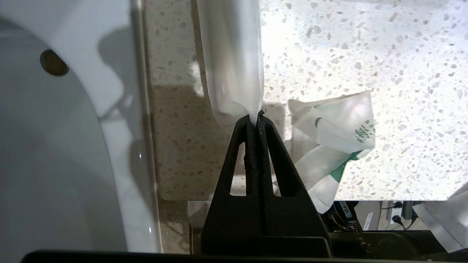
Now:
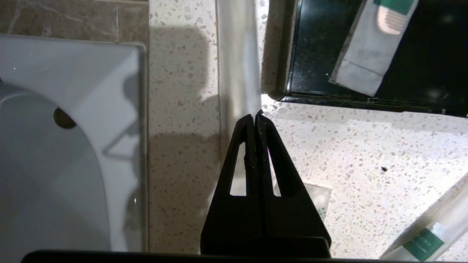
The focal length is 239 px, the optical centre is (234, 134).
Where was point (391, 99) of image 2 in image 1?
out of view
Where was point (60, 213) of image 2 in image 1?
[64, 166]
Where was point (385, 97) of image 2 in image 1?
out of view
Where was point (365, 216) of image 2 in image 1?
[441, 146]
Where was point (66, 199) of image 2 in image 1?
[68, 151]
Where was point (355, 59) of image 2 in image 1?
out of view
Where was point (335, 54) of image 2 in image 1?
out of view
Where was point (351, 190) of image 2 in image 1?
[429, 112]
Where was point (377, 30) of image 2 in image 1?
out of view
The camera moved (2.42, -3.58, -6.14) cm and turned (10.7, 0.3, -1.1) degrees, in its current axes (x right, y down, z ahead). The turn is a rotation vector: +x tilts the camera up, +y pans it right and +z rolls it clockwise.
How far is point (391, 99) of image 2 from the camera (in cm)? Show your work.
In image 1: out of view, so can't triangulate
Depth by eye ≈ 19.7 cm
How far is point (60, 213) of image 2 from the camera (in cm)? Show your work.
In image 1: (64, 166)
Lens distortion: small
Corrected for the turn = (64, 166) rotated by (-10.7, -0.3, 1.1) degrees = (54, 210)
Parallax in x = 54 − 60 = -6 px, too small to triangulate
Depth by eye ≈ 90.0 cm
